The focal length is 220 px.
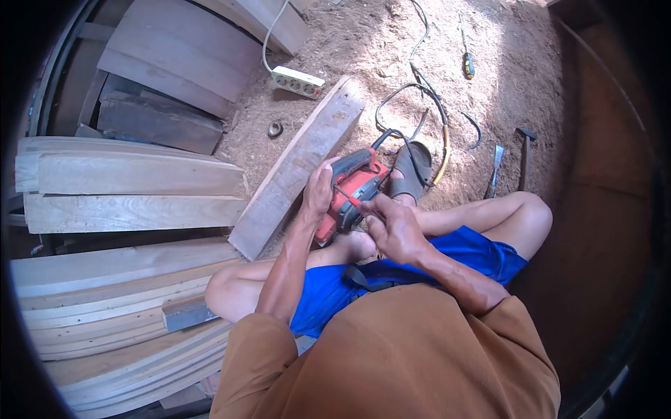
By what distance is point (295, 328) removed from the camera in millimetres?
438

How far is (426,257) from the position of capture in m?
0.312

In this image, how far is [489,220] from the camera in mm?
377

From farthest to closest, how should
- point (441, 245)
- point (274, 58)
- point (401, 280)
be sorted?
point (274, 58), point (441, 245), point (401, 280)

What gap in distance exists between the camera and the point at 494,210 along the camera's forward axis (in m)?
0.377

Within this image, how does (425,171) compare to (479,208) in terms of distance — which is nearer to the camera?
(479,208)

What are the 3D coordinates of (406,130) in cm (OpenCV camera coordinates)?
(20.0, -23.5, 55.9)

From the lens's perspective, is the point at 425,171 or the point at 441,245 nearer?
the point at 441,245

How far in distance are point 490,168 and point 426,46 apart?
433 mm

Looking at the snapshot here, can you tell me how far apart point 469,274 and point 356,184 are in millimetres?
318

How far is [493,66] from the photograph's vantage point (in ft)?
1.512

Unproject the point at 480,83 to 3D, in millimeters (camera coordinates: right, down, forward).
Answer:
(464, -414, 479)

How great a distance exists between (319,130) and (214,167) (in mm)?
311

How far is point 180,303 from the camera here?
1.581ft

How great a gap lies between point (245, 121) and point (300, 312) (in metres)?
0.611

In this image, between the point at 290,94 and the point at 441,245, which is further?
the point at 290,94

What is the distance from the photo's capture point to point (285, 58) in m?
0.545

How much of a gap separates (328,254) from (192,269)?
0.410 metres

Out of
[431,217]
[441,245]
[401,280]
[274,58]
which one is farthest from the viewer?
[274,58]

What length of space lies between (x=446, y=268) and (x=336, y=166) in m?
0.288

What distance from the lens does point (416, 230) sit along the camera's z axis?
332mm

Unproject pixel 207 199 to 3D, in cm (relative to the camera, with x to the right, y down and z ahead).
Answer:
(-36.3, -3.8, 53.5)

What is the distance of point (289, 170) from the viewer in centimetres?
53.5
